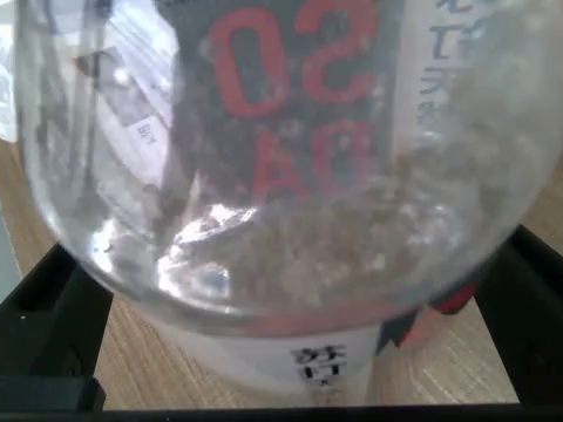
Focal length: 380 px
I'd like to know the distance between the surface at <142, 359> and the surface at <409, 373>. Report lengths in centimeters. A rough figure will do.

~13cm.

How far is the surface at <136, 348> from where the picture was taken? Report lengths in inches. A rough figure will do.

~7in.

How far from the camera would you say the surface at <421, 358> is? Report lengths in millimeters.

~173mm.

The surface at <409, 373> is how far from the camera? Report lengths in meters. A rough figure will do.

~0.17m.

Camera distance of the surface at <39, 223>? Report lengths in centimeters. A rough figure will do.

~24cm.

